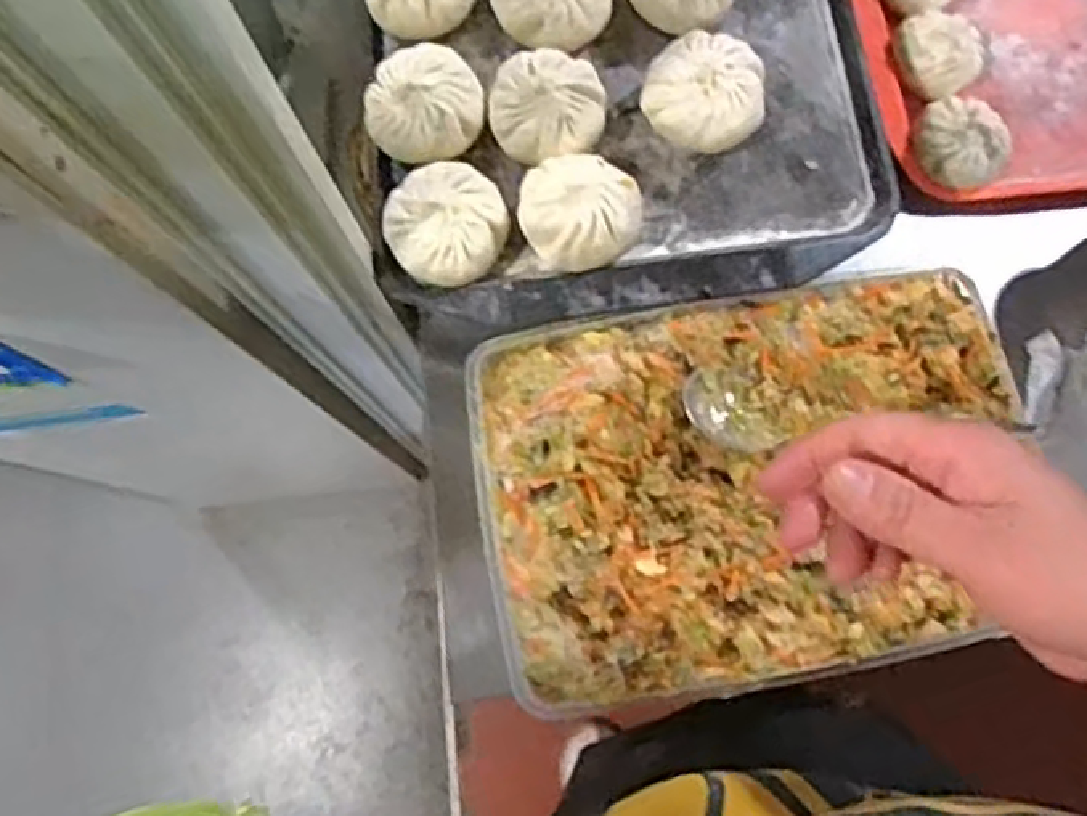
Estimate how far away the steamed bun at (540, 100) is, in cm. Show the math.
Endpoints: (487, 106), (607, 106)
True size ≈ 7.0 cm
Size in the image = 607 - 487 = 120 px
Focal length ≈ 960 px
Distance = focal length × true size / size in the image = 960 × 7.0 / 120 = 56.0 cm
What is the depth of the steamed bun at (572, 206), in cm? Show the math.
Endpoints: (517, 213), (643, 213)
True size ≈ 7.0 cm
Size in the image = 643 - 517 = 126 px
Distance = focal length × true size / size in the image = 960 × 7.0 / 126 = 53.3 cm
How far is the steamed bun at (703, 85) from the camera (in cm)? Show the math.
Endpoints: (639, 94), (766, 94)
True size ≈ 7.2 cm
Size in the image = 766 - 639 = 127 px
Distance = focal length × true size / size in the image = 960 × 7.2 / 127 = 54.4 cm
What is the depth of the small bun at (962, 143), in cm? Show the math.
Endpoints: (912, 143), (1012, 143)
True size ≈ 7.0 cm
Size in the image = 1012 - 912 = 100 px
Distance = focal length × true size / size in the image = 960 × 7.0 / 100 = 67.2 cm
